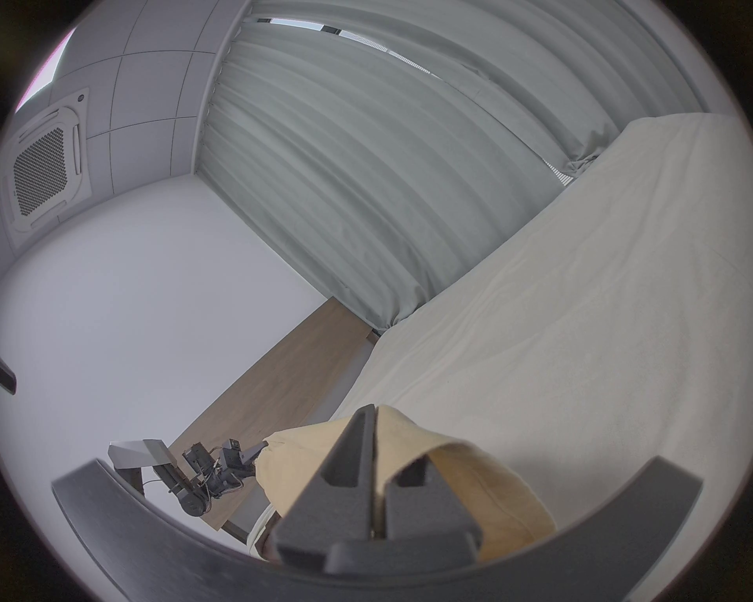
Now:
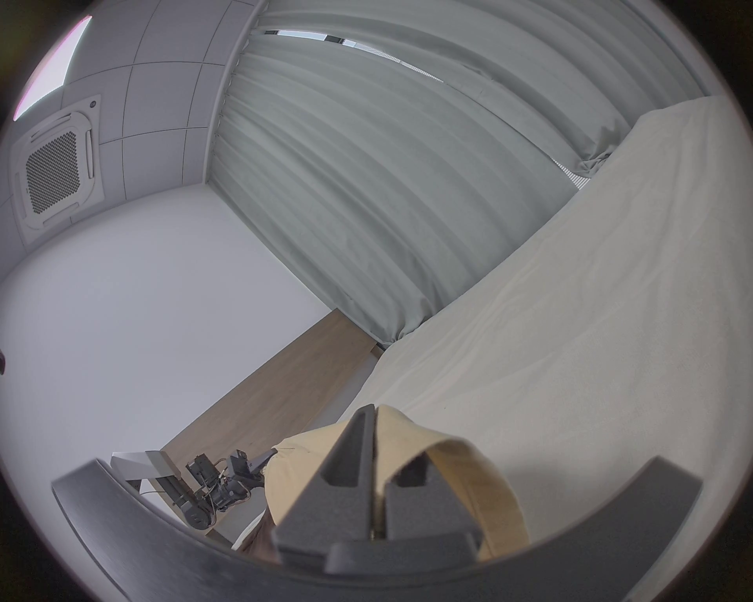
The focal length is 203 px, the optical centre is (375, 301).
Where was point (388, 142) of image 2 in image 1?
[386, 136]
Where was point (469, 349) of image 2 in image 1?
[464, 332]
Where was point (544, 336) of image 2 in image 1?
[530, 320]
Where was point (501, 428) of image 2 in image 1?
[498, 394]
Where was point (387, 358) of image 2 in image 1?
[383, 344]
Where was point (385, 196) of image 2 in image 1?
[382, 188]
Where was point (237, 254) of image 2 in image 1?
[231, 246]
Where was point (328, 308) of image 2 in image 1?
[324, 297]
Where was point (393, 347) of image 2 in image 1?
[389, 333]
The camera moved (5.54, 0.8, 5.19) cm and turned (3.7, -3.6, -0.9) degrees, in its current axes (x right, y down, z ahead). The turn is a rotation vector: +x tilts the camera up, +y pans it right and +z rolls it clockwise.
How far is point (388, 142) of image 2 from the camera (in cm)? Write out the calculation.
In image 1: (386, 136)
Lens distortion: too large to triangulate
Estimated depth ≈ 81.6 cm
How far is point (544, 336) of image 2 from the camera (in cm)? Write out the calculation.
In image 1: (530, 320)
Lens distortion: too large to triangulate
Estimated depth ≈ 29.9 cm
